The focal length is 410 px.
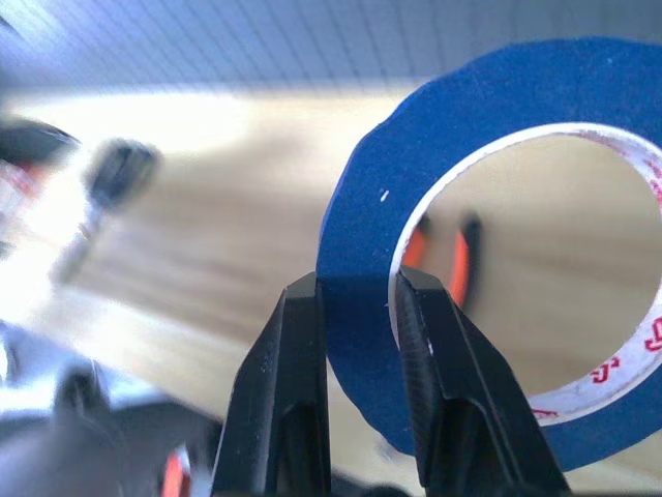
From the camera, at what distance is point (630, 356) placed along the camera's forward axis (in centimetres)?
10.9

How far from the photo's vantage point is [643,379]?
10.5 centimetres

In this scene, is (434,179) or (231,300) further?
(231,300)

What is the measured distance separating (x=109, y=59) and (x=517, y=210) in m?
0.436

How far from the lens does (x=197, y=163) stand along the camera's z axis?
1.302ft

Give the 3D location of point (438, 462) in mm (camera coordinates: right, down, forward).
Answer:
(20, 37, 69)

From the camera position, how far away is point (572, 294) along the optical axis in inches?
9.45

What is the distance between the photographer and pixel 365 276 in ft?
0.323

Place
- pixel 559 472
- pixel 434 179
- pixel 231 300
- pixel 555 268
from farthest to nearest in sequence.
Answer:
pixel 231 300, pixel 555 268, pixel 434 179, pixel 559 472

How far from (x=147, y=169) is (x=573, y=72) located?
409 mm

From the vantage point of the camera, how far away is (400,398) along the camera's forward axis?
10.3 cm

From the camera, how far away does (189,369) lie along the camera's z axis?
1.041 feet

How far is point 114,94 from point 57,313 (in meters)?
0.271

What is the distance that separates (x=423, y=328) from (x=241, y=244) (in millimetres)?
279

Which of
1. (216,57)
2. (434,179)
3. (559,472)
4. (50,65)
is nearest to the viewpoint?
(559,472)

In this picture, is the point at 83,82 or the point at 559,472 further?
the point at 83,82

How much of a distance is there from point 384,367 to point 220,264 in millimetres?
260

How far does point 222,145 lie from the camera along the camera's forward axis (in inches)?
15.46

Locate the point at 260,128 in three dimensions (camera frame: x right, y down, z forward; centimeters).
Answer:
(-6.1, -11.1, 38.4)

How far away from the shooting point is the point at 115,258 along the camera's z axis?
0.390 metres

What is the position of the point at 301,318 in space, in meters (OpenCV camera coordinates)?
(-0.004, 0.014, 0.080)

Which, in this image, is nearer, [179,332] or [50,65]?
[179,332]

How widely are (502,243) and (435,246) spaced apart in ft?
0.137
